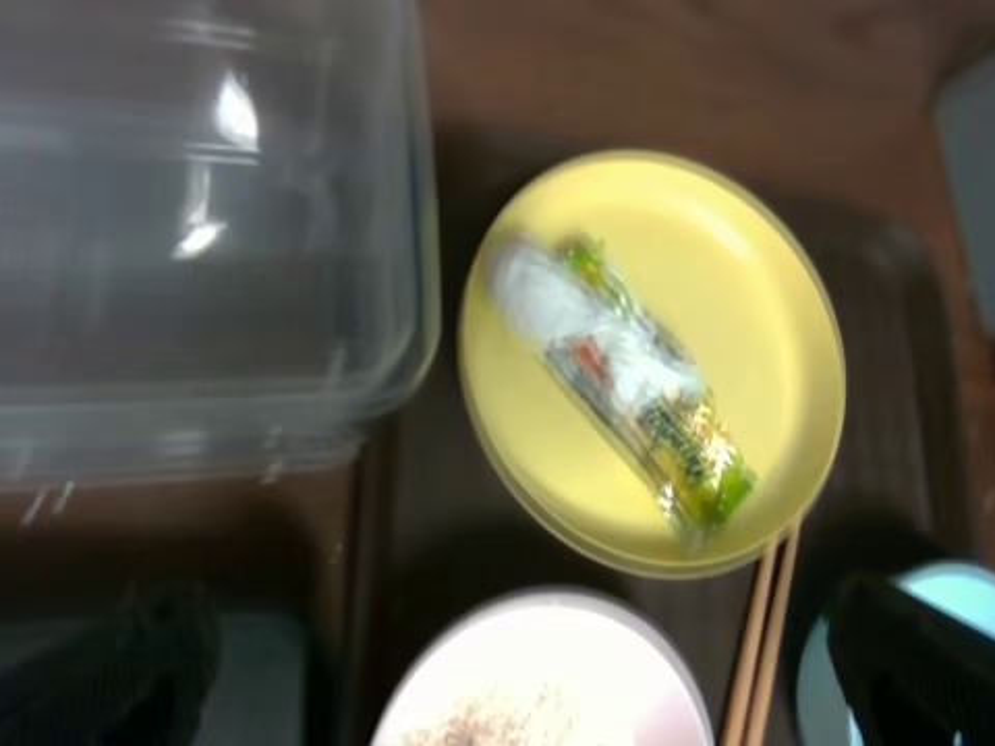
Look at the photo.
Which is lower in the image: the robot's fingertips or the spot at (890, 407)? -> The robot's fingertips.
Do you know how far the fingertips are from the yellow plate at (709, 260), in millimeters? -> About 265 mm.
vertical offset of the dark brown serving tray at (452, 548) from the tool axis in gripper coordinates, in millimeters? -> 106 mm down.
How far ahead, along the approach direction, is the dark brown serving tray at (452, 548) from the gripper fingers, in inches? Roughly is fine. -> About 5 in.
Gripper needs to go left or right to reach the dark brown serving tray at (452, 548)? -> Left.
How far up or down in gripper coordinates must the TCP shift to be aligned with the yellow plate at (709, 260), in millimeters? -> 22 mm down.
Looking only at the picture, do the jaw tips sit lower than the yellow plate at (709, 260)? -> Yes.
